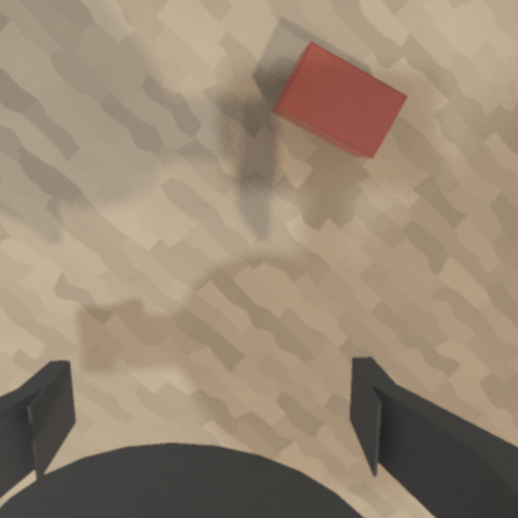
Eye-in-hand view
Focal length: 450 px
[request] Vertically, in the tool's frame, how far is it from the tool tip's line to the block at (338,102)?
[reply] 9.7 cm up
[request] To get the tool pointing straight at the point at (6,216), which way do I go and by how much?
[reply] 10.7 cm to the left and 4.6 cm up
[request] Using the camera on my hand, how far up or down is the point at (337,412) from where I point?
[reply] 6.7 cm down
